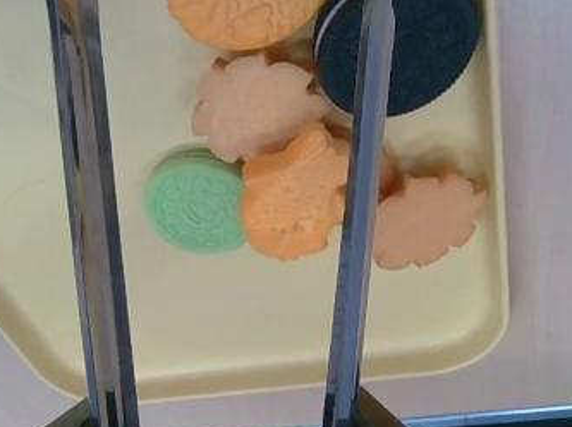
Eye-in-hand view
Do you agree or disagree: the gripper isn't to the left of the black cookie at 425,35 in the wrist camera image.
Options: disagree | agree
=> disagree
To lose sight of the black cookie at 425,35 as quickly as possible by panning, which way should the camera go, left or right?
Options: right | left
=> left
